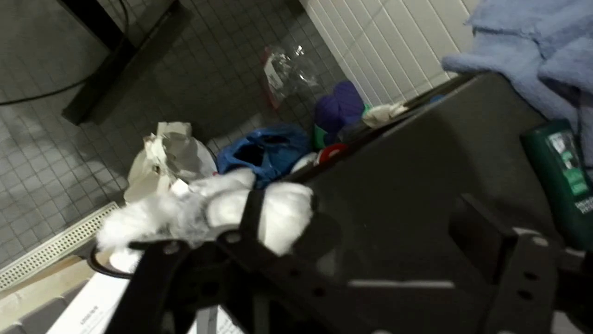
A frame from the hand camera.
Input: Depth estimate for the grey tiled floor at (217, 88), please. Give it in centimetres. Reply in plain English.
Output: The range from the camera to the grey tiled floor at (217, 88) is 126.3 centimetres.
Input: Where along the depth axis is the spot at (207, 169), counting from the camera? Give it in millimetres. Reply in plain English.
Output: The spot at (207, 169) appears at a camera distance of 1154 millimetres.
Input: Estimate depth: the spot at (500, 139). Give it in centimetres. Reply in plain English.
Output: In this image, the depth of the spot at (500, 139) is roughly 36.2 centimetres.
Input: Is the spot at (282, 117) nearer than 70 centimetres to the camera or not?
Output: Nope.
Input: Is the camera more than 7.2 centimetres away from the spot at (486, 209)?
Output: Yep.
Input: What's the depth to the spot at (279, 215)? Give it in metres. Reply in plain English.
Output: Relative to the camera, the spot at (279, 215) sits at a depth of 0.234 metres.
